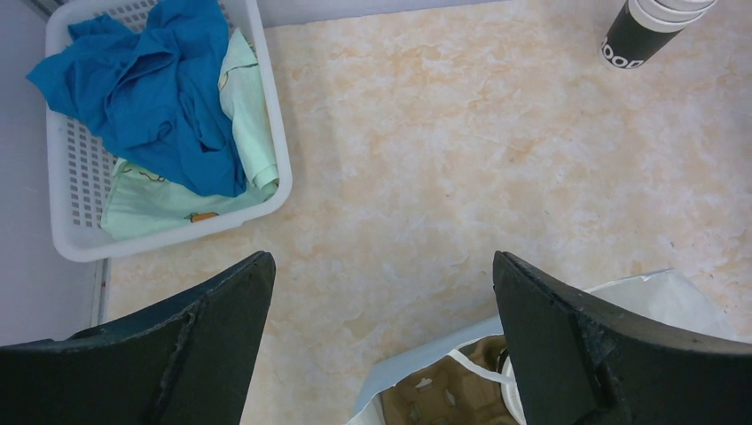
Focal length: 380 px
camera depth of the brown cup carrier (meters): 0.438
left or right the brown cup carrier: right
